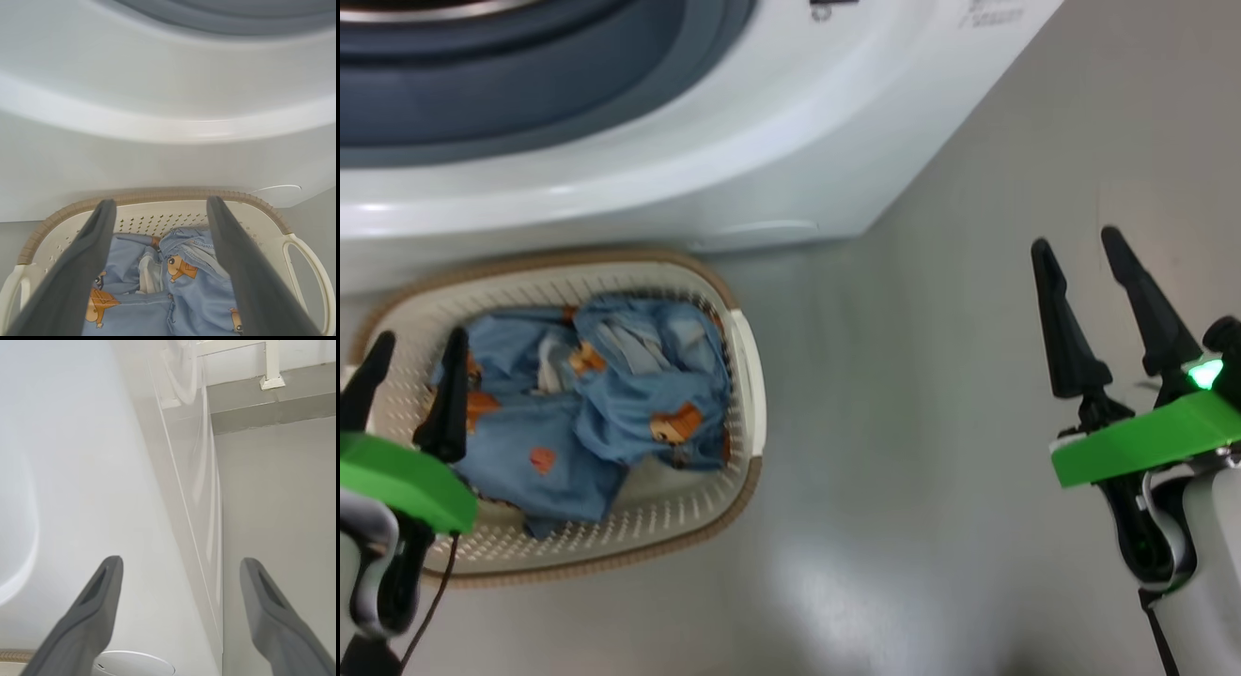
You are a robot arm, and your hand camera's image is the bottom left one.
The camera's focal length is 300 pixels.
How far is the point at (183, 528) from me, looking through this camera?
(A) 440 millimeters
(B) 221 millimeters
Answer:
(B)
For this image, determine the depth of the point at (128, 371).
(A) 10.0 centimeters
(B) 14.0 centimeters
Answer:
(B)
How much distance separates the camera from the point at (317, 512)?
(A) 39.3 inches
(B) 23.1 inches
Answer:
(B)
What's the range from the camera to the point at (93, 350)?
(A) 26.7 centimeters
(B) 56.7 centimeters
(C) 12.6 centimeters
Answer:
(C)
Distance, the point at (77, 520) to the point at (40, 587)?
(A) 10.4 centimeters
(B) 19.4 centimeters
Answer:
(A)
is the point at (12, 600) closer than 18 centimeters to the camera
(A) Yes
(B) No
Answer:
(B)
